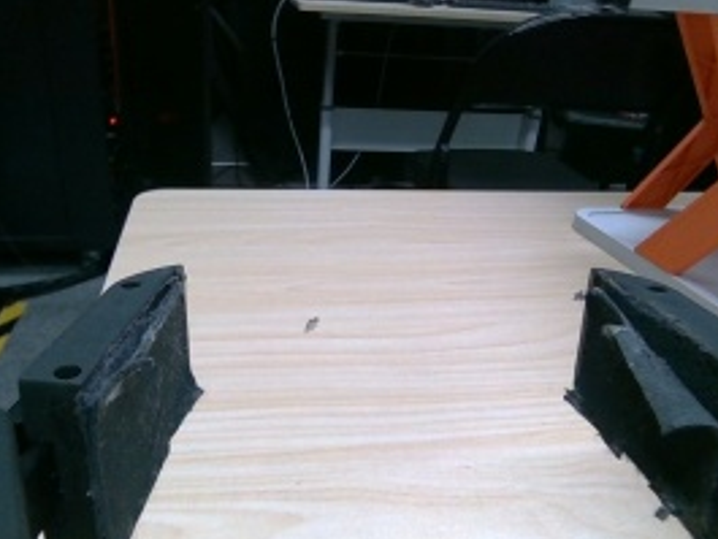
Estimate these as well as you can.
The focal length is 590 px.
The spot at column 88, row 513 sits 7.0 cm from the camera.
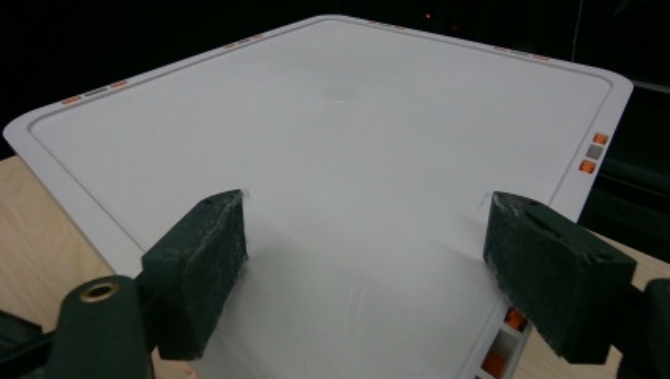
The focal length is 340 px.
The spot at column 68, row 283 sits 30.1 cm from the camera.
